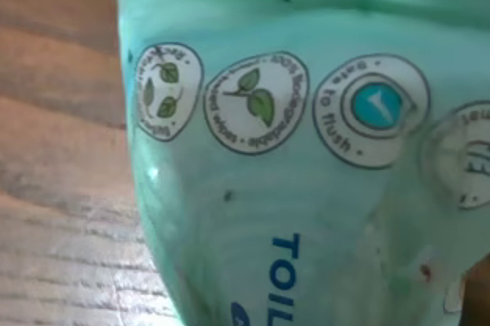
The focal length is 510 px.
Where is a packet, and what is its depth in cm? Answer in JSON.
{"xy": [383, 92], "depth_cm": 8.3}
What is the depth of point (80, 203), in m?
0.105
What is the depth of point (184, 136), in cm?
8.4
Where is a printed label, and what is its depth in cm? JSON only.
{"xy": [258, 92], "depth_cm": 8.3}
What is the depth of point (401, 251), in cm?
8.6
